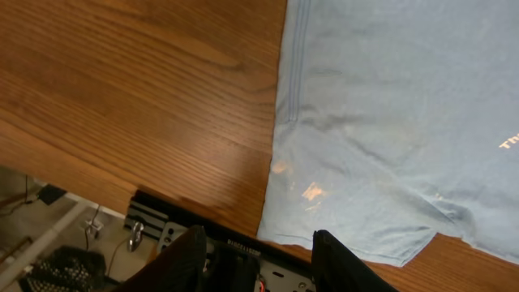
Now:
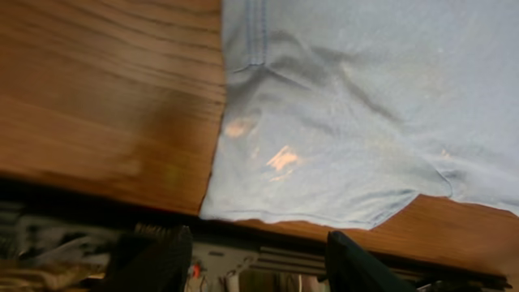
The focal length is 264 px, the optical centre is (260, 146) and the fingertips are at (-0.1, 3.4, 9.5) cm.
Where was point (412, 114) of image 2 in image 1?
[402, 161]
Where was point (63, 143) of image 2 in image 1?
[196, 178]
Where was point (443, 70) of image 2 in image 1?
[417, 131]
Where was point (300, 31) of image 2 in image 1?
[319, 105]
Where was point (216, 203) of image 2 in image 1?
[267, 226]
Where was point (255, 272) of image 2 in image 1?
out of view
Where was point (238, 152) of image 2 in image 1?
[281, 185]
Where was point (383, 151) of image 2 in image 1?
[387, 189]
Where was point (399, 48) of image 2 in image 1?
[381, 116]
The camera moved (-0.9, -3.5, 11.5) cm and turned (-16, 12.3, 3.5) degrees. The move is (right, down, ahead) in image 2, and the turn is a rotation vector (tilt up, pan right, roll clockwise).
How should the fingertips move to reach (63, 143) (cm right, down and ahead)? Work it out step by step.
Match in image 1: (196, 178)
Lens distortion: small
With the camera's turn undone = (196, 178) rotated by (16, -12.3, -3.5) degrees = (131, 109)
Shift in x = 131 − 63 = 68 px
Pixels from centre = 131 − 260 = -129 px
Depth = (focal length × move right − pixels from centre × move ahead) / shift = (264 × (-0.9) − (-129) × 11.5) / 68 = (-237.6 − (-1483.5)) / 68 = 1245.9 / 68 = 18.3 cm
Right of the camera ≈ -13.8 cm
Down from the camera ≈ -0.3 cm
From the fingertips = (right, down, depth) − fingertips = (-13.8, -0.3, 18.3) − (-0.1, 3.4, 9.5) = (-13.7, -3.7, 8.8) cm
Between the fingers? no
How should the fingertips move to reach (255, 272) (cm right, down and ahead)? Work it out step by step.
Match in image 1: out of view, so can't triangulate
Estimated depth ≈ 30.9 cm
Right of the camera = (x − centre x) × depth / focal length = (255 − 260) × 30.9 / 264 = -0.6 cm
Down from the camera = (y − centre y) × depth / focal length = (272 − 146) × 30.9 / 264 = 14.7 cm
From the fingertips = (right, down, depth) − fingertips = (-0.6, 14.7, 30.9) − (-0.1, 3.4, 9.5) = (-0.5, 11.3, 21.4) cm
Between the fingers? no
